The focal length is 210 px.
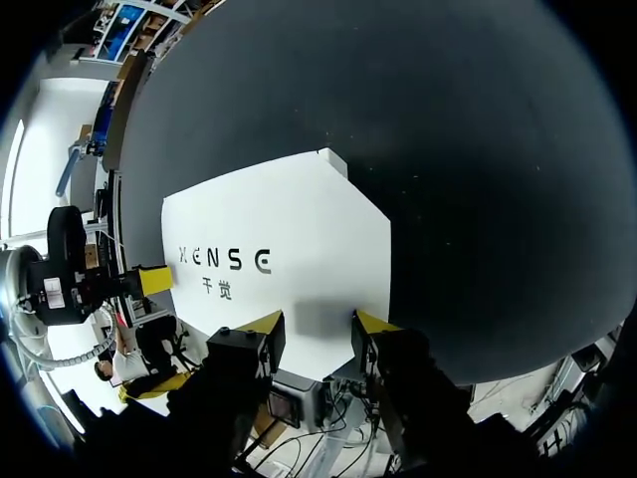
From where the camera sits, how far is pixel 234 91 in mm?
180

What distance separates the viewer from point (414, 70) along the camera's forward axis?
0.107m

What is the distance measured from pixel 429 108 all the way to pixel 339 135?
0.069 m

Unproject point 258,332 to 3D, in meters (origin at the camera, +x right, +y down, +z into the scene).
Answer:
(-0.028, 0.041, 0.083)

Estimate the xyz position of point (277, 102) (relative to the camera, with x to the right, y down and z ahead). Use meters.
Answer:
(-0.040, -0.125, 0.158)

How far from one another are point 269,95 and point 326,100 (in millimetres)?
64

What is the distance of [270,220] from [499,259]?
152 mm

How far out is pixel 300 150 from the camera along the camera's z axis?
15.3cm

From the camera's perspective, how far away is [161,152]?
26.3 centimetres

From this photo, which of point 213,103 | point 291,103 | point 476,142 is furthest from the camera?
point 213,103

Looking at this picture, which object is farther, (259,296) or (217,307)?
(217,307)

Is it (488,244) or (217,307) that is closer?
(488,244)

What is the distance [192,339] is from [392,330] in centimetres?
237.2

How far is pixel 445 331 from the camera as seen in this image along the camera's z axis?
0.387 feet

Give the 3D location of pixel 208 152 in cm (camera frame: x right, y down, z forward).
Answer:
(-12.9, -10.0, 20.1)

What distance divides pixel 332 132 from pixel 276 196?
0.217 ft

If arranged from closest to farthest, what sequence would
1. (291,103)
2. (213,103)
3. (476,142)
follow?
(476,142) → (291,103) → (213,103)

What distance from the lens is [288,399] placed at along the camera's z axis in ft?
2.472

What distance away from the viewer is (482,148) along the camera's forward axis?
0.098 m

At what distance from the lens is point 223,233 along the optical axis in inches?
5.79

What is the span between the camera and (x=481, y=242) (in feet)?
0.345

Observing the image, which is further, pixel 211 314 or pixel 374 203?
pixel 211 314

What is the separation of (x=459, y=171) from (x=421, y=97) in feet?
0.195
